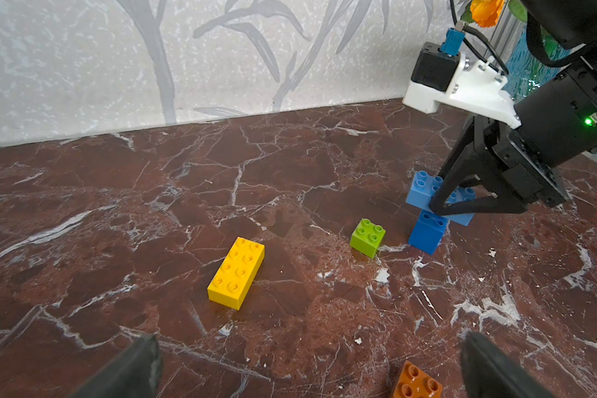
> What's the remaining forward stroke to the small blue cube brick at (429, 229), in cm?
approx. 22.7 cm
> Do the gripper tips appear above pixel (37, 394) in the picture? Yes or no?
yes
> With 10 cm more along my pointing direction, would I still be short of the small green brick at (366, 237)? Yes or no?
yes
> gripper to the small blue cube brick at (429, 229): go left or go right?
right
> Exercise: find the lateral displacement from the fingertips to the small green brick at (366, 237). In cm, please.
right: 6.6 cm
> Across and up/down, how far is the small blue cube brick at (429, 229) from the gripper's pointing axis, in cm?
right: 14.0 cm, down: 12.2 cm
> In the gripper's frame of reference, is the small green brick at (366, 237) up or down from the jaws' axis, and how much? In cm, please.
down: 13.0 cm
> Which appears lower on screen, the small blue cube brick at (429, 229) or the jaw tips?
the jaw tips
